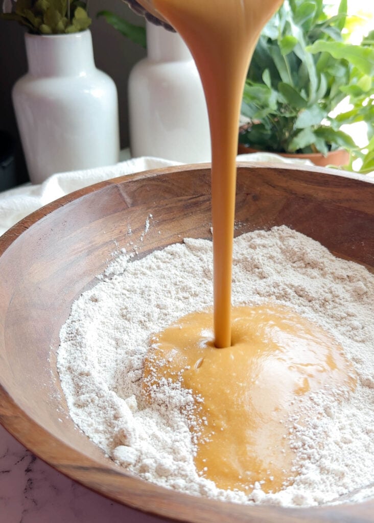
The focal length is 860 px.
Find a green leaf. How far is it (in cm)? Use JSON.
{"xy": [125, 27], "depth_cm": 125.2}
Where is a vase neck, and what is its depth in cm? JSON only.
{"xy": [60, 54], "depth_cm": 114.0}
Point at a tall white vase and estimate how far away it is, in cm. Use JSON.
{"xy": [65, 107], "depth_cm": 114.2}
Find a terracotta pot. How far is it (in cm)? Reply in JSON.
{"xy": [312, 157], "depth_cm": 120.8}
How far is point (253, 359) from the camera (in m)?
0.831
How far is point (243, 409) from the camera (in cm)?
78.8
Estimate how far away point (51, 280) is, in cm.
88.8
